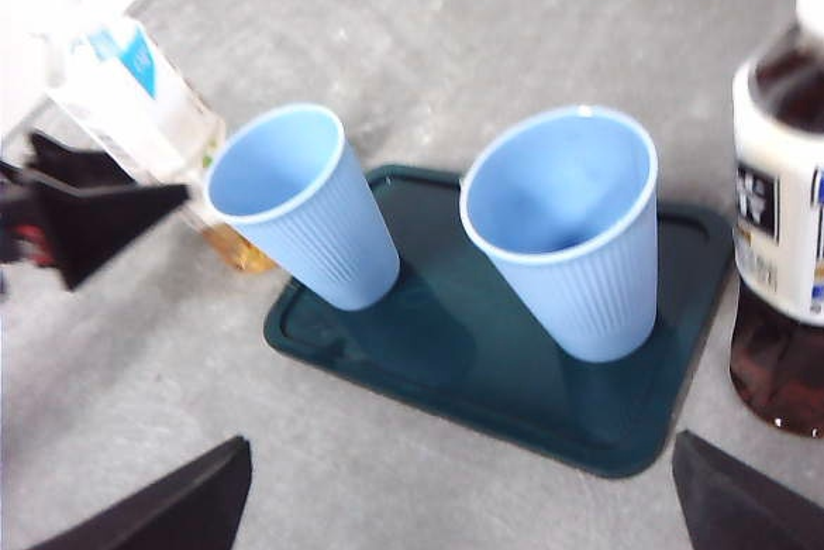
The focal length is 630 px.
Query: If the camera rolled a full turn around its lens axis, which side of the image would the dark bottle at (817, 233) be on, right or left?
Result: Right
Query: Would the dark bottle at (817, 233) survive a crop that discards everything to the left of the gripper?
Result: Yes
